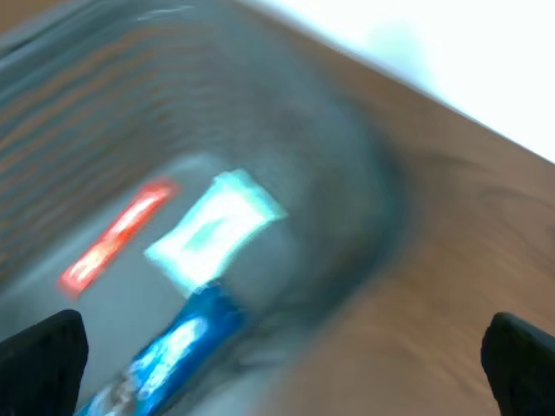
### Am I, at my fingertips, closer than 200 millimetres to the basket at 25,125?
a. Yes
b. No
b

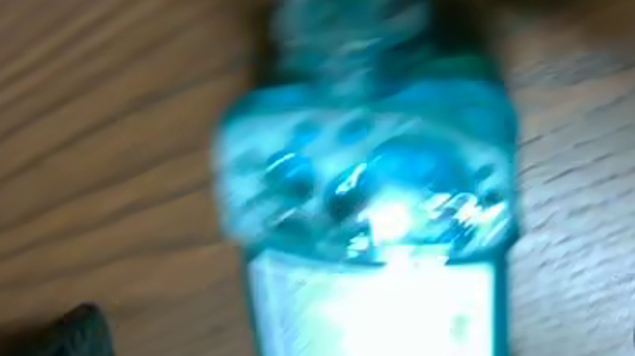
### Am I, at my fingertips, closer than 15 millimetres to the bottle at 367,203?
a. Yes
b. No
b

